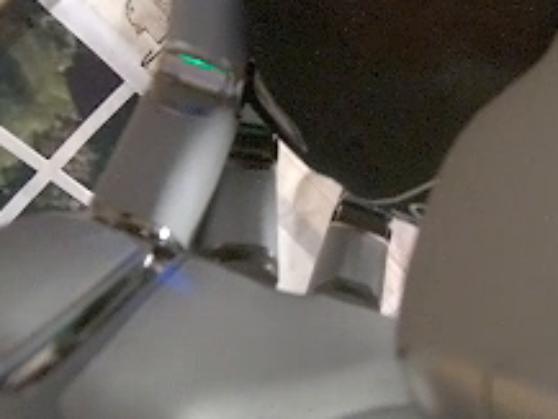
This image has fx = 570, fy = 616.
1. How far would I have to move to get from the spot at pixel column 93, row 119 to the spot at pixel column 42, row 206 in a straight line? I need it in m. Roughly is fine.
Roughly 0.07 m.
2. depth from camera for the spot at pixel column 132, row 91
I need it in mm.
Looks like 501 mm.
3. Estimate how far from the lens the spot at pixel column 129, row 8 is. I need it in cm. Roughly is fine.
The spot at pixel column 129, row 8 sits about 47 cm away.
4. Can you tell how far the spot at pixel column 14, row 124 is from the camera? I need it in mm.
I'd say 483 mm.
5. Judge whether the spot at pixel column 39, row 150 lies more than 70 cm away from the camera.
No
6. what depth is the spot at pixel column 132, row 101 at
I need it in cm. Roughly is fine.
I'd say 51 cm.
